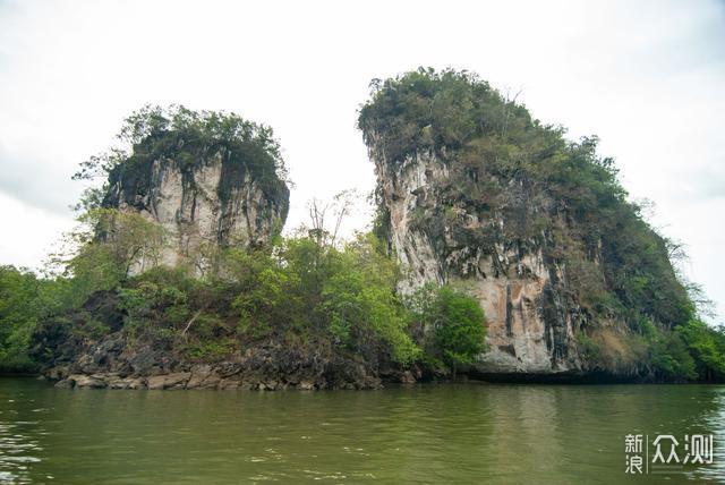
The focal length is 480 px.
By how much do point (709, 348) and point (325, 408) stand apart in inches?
1565

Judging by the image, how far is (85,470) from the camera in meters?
6.75

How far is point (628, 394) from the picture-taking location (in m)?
24.4

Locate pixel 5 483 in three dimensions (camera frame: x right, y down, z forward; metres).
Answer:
(-4.44, 2.99, 6.03)

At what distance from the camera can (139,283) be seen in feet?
89.1

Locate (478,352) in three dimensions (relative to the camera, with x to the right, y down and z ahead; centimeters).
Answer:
(758, 721, 3166)

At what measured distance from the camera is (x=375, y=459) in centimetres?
796

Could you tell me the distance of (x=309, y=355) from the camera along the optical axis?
2531 cm

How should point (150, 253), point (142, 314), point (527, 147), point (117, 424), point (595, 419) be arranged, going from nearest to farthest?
point (117, 424)
point (595, 419)
point (142, 314)
point (150, 253)
point (527, 147)

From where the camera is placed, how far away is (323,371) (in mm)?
25156

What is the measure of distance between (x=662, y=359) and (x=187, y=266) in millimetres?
36201

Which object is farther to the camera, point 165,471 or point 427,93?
point 427,93

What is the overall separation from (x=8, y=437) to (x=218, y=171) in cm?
3592

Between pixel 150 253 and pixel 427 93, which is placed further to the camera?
pixel 427 93

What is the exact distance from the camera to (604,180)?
45.8 m

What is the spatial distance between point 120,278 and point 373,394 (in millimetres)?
18166

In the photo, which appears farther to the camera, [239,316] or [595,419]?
[239,316]

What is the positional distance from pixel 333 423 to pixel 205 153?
3561 centimetres

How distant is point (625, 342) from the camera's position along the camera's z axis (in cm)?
3766

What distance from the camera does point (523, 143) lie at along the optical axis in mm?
41438

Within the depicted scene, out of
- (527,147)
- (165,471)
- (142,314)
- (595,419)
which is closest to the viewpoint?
(165,471)

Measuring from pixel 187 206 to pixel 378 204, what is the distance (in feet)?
58.0

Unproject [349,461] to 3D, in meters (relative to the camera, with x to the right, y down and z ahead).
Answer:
(-0.21, 3.50, 7.74)
